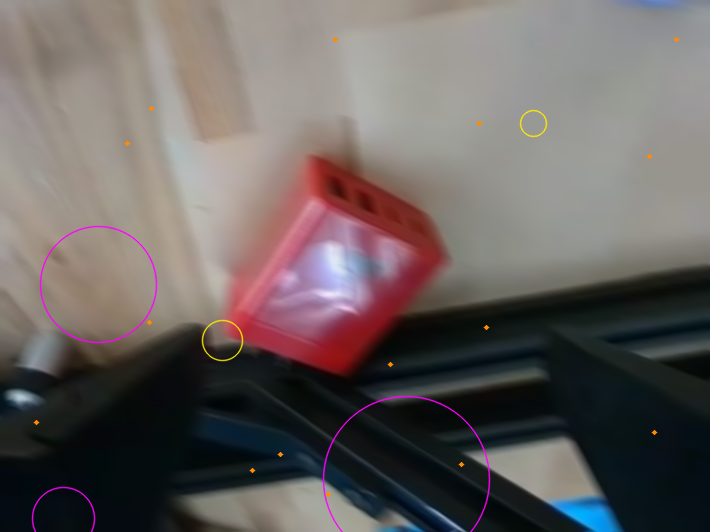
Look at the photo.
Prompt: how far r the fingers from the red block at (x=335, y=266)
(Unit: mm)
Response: 33 millimeters

